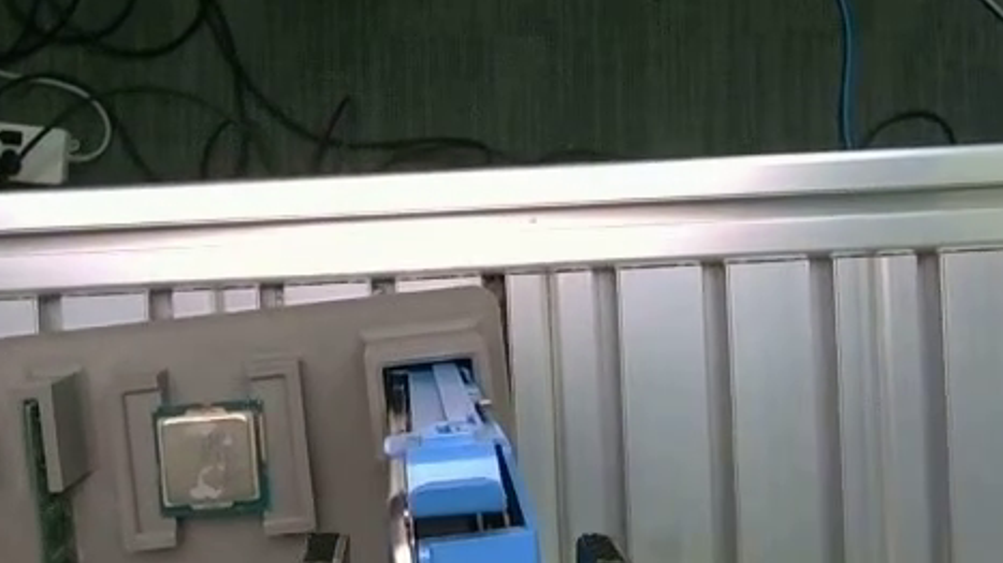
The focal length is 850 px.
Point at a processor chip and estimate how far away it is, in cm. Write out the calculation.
Pixel: (205, 456)
Opposite edges: (156, 463), (263, 454)
Span in pixels = √((263 - 156)² + (463 - 454)²) = 107 px
Physical span ≈ 3.6 cm
Depth = focal length · physical span / span in pixels = 850 · 3.6 / 107 = 28.6 cm
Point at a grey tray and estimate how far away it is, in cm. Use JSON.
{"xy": [157, 344], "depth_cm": 29.7}
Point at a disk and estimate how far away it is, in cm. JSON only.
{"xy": [452, 460], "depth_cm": 15.8}
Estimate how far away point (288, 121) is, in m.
1.142
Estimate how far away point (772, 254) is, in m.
0.308
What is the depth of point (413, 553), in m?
0.150
